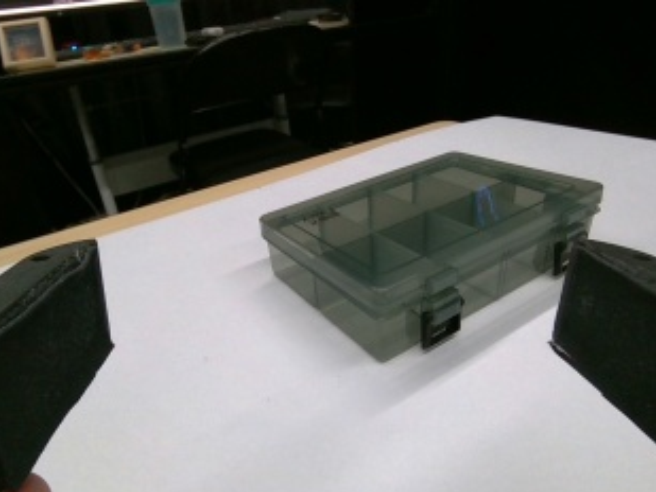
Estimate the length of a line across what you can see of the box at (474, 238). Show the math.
Physical size: about 20.9 cm
Endpoints: (302, 296), (600, 197)
Size in pixels = sqrt((600 - 302)^2 + (296 - 197)^2) = 314 px
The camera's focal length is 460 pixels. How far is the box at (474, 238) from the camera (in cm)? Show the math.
Distance from the camera = focal length * physical size / size in pixels = 460 * 20.9 / 314 = 30.6 cm
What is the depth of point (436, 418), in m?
0.218
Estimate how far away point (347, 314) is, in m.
0.268
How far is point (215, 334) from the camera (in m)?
0.292
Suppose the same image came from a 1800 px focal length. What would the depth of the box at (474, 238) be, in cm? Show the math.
Distance from the camera = focal length * physical size / size in pixels = 1800 * 20.9 / 314 = 119.8 cm
